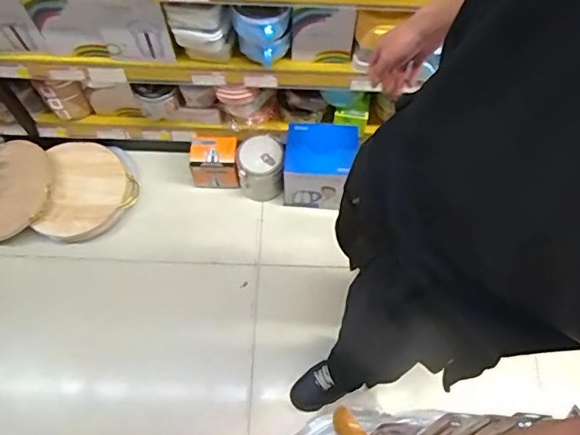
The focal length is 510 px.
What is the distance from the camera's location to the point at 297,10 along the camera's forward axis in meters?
1.145

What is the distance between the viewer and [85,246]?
145.8 cm

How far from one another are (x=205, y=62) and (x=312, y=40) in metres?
0.271

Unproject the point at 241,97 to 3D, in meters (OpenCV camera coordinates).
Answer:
(-0.128, -0.319, 1.369)

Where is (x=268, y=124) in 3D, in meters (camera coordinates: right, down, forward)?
(-0.062, -0.271, 1.493)

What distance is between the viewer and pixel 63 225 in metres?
1.451

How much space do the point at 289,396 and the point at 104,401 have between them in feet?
1.704

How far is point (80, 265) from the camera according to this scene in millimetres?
1431

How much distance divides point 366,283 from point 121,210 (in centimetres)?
103.8

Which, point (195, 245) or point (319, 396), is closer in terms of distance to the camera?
point (319, 396)

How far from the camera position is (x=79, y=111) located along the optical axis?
1.472 metres

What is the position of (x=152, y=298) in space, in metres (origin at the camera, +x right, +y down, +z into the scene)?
(-0.389, 0.230, 1.461)

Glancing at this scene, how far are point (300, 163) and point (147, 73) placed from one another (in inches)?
18.19

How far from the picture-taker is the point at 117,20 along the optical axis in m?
1.153

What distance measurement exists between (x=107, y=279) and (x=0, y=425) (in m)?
0.432

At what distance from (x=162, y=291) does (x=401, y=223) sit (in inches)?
44.05

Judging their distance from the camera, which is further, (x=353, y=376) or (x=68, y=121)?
(x=68, y=121)

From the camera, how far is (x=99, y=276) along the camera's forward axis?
4.720 ft

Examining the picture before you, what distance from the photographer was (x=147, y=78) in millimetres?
1314

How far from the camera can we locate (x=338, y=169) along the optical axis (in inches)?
55.59

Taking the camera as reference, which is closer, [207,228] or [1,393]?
[1,393]
